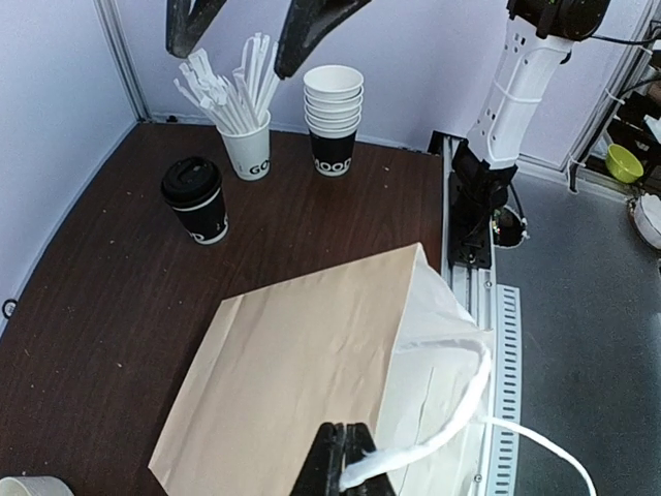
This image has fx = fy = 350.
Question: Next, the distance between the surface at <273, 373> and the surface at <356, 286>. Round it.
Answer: Approx. 3 in.

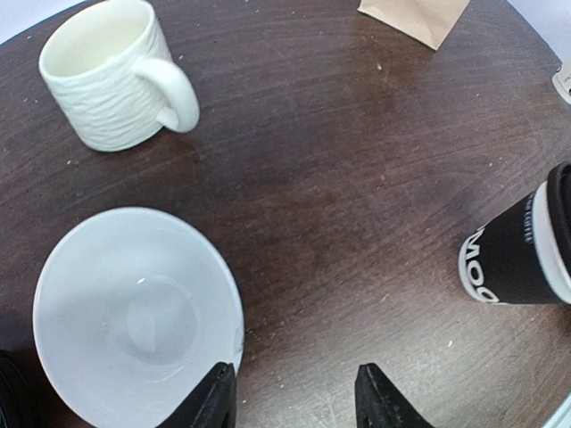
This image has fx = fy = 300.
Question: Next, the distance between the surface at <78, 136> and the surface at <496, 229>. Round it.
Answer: Approx. 14 in.

